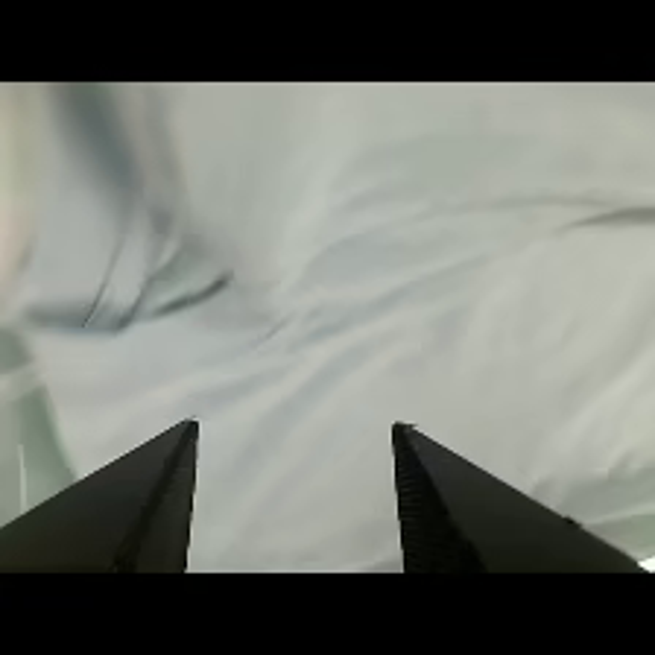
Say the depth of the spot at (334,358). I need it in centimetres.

25.1

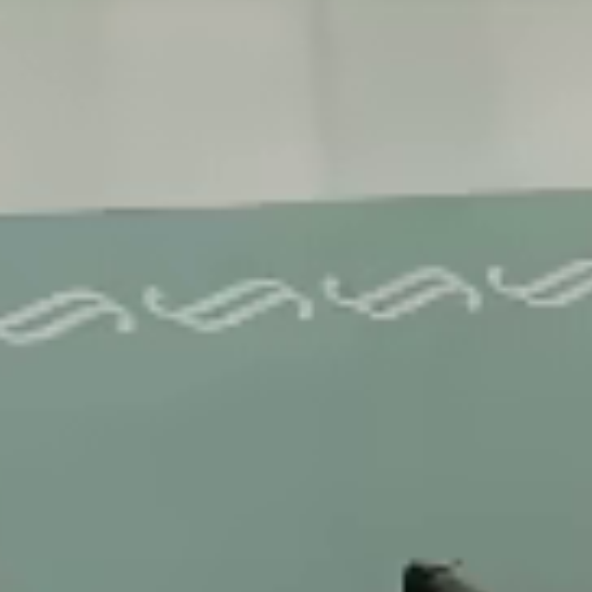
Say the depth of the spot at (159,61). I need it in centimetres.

29.0

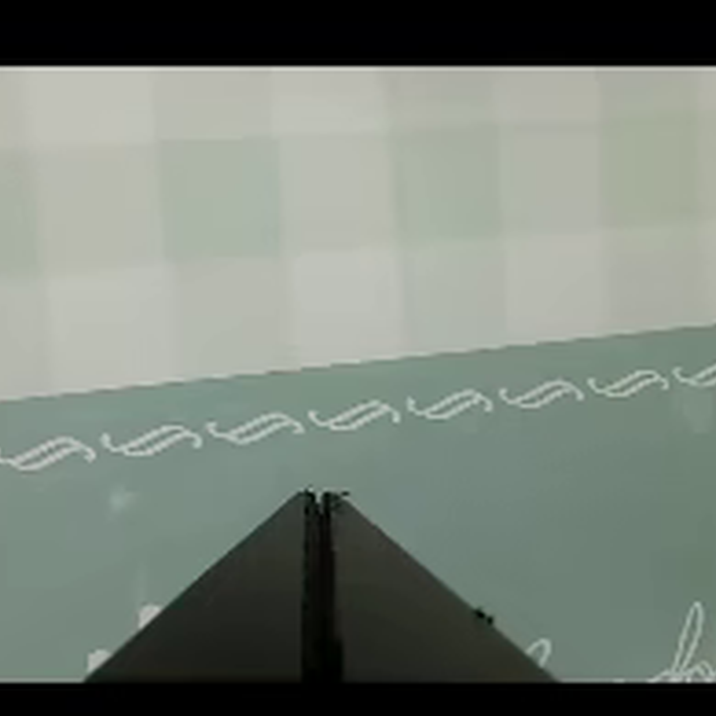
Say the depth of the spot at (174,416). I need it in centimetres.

29.0

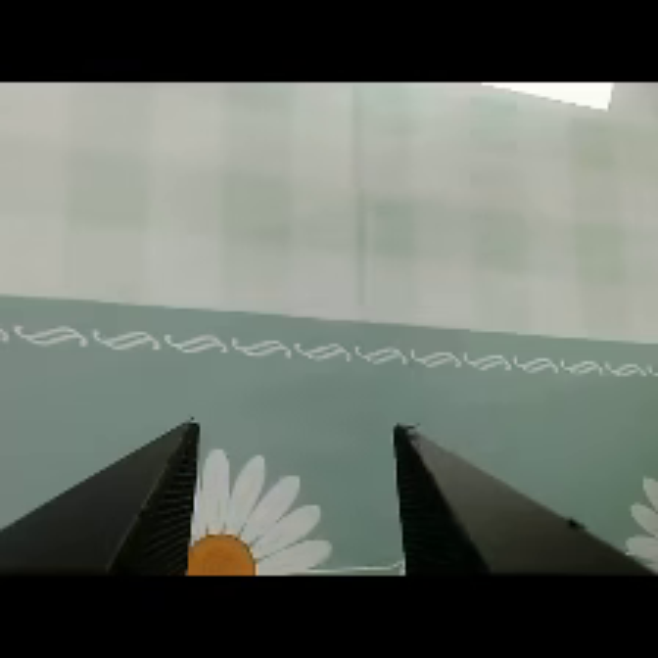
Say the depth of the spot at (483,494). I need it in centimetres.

9.0

